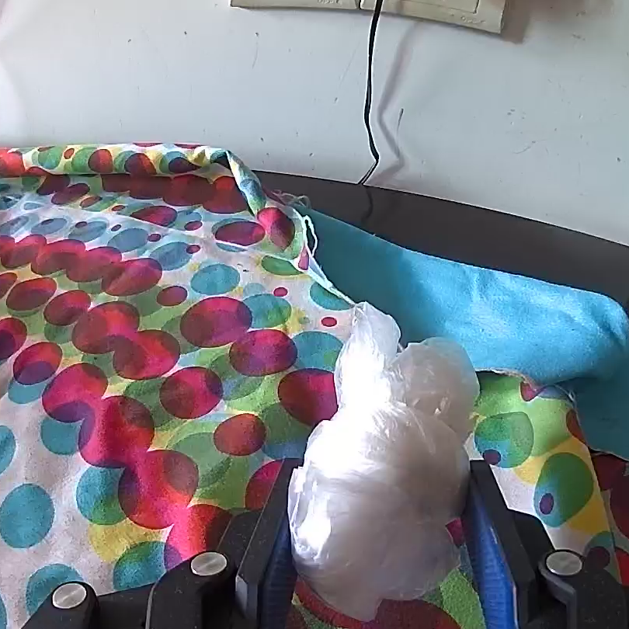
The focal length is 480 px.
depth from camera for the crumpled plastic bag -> roughly 9 centimetres
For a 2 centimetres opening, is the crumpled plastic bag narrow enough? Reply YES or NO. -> NO
